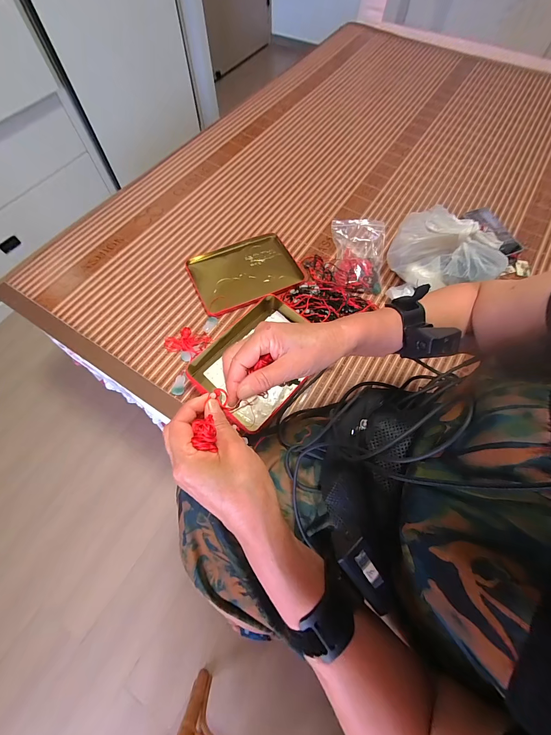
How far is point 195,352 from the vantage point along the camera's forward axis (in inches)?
22.89

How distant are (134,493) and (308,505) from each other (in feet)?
2.582

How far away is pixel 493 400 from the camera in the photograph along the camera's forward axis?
0.788ft

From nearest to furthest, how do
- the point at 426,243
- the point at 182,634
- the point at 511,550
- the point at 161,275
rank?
the point at 511,550 → the point at 426,243 → the point at 161,275 → the point at 182,634

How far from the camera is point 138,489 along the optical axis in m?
0.974

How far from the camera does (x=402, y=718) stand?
20.9 centimetres

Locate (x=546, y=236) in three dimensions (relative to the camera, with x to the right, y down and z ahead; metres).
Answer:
(0.682, -0.330, 0.727)

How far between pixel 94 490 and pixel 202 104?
8.646 feet

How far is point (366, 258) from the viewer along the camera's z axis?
66.9 cm

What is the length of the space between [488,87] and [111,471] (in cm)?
181.8

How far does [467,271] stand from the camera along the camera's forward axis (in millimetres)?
556

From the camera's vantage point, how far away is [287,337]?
28.1 centimetres

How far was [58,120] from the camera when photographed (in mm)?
1112

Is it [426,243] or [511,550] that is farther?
[426,243]

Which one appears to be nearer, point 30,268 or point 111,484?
point 30,268

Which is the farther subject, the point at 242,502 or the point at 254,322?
the point at 254,322

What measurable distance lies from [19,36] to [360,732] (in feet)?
5.772

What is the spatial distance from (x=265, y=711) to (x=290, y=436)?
2.539ft

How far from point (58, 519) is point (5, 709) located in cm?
42.5

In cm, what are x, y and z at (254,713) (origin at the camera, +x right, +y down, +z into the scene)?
(-5.1, 84.0, 70.2)

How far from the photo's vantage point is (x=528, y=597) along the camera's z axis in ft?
0.556

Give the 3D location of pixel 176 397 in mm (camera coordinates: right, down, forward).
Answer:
(-190, 57, 555)

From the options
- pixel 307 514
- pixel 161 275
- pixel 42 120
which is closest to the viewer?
pixel 307 514
